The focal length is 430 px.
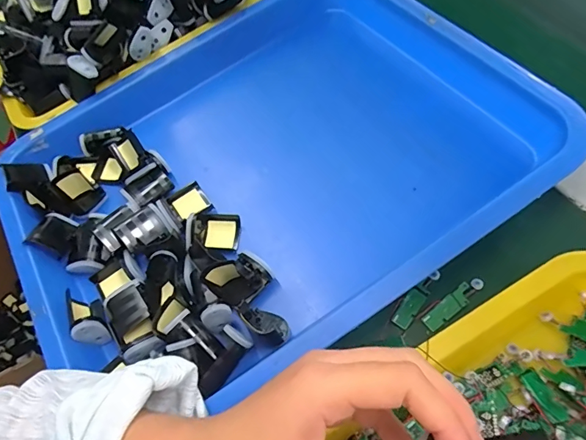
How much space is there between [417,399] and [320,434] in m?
0.04

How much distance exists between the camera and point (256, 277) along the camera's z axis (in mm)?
327

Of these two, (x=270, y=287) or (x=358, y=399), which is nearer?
(x=358, y=399)

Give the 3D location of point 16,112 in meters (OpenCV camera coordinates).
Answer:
(-0.302, -0.118, 0.460)

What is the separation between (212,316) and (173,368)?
0.212 ft

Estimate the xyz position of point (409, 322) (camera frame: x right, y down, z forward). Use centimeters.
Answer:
(8.5, 7.5, 31.4)

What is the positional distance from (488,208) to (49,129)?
15.93 inches

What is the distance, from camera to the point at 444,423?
156mm

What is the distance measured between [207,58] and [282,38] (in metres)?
0.09

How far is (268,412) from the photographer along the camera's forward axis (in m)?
0.17

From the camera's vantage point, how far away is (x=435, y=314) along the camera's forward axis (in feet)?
1.03

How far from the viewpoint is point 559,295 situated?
0.959 feet

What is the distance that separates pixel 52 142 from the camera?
421mm

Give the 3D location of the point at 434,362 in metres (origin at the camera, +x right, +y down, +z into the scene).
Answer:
(0.089, 0.089, 0.269)

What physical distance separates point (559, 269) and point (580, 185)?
0.319 feet

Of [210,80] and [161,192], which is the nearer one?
[161,192]

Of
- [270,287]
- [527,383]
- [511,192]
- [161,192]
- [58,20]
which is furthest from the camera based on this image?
[58,20]

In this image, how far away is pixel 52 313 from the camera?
32.3 centimetres

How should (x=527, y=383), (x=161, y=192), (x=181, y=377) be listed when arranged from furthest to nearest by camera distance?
1. (x=161, y=192)
2. (x=527, y=383)
3. (x=181, y=377)

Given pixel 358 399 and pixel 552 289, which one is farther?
pixel 552 289

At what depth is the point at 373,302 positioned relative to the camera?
28.6cm

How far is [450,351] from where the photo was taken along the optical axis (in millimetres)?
272

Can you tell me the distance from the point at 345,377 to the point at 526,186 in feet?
0.72
